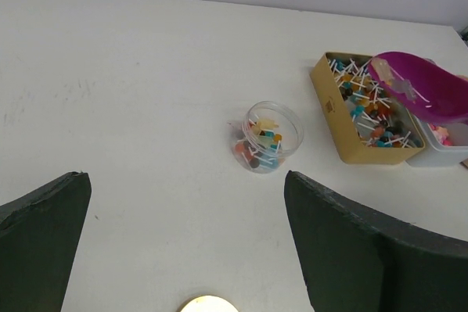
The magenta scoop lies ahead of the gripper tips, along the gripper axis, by 0.197 m.
